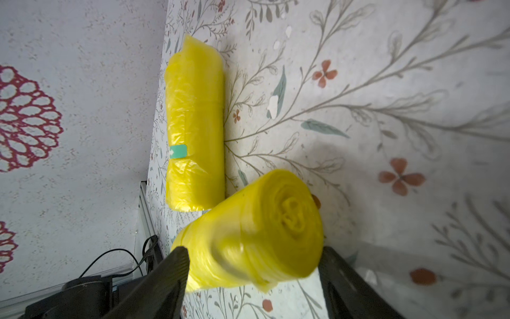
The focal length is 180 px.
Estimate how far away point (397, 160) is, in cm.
7.6
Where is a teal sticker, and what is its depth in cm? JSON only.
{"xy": [178, 150], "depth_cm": 14.9}
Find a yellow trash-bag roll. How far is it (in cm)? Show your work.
Position in the image: (194, 74)
Edge pixels: (193, 38), (195, 210)
Size in the image = √((195 − 193)² + (210 − 38)²) = 172 px
Physical size ≈ 13.3 cm
Distance = focal length × physical size / size in the image = 180 × 13.3 / 172 = 13.9 cm
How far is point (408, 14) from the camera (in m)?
0.076
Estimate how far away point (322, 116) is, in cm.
10.3
